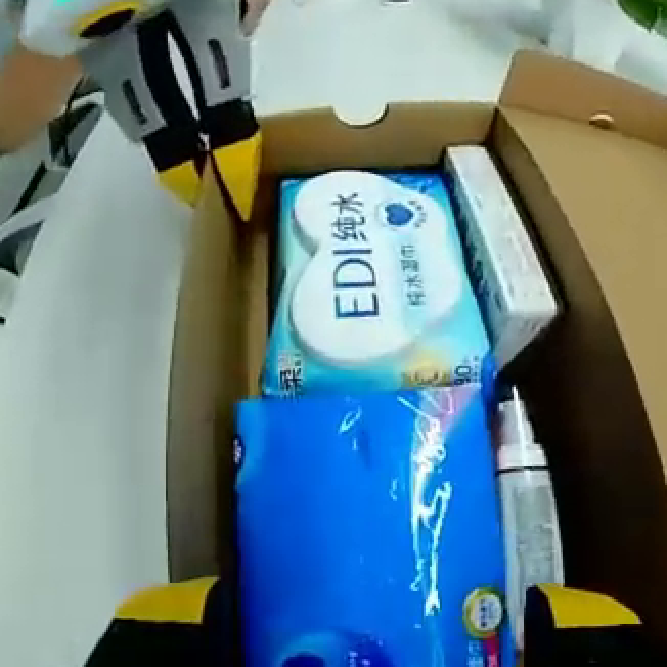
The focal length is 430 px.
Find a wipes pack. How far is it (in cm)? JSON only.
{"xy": [375, 314], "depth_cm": 16.9}
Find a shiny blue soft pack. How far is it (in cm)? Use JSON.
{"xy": [375, 631], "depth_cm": 12.5}
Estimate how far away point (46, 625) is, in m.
0.173
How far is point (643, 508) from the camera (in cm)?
12.3
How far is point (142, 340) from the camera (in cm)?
24.1
